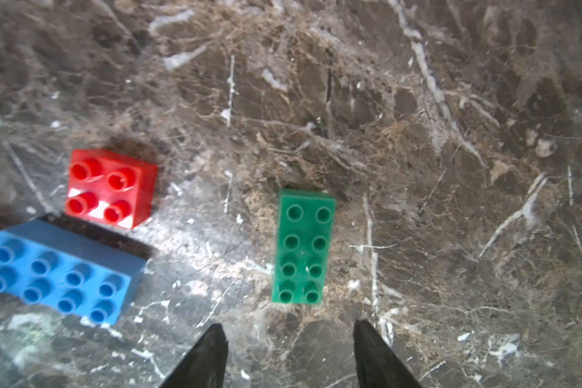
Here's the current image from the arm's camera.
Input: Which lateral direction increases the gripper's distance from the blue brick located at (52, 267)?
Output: right
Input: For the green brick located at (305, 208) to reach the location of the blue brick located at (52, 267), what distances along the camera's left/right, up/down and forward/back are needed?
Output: left 0.132 meters, down 0.028 meters and back 0.011 meters
